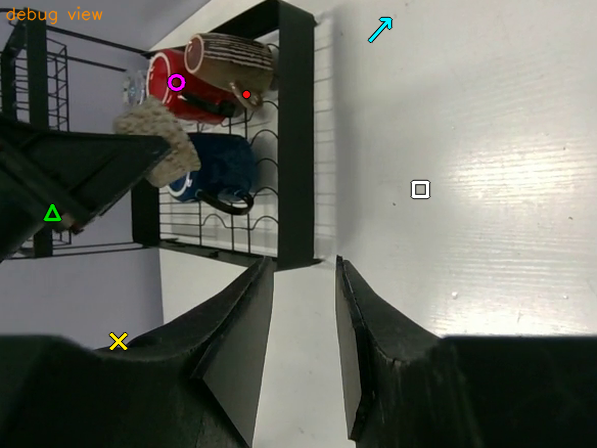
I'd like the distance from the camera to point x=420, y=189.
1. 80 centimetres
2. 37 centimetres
2
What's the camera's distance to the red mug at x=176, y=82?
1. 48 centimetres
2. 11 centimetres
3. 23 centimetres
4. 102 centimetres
1
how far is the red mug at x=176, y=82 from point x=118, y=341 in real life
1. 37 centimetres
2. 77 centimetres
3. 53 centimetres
3
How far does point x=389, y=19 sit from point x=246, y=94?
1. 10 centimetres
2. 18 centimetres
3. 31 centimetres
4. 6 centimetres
2
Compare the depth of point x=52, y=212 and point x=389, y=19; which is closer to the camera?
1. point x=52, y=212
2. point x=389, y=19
1
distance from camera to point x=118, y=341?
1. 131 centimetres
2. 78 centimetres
2
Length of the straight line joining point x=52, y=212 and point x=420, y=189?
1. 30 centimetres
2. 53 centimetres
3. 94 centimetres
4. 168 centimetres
1
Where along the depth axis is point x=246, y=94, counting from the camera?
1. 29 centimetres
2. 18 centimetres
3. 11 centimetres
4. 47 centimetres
4
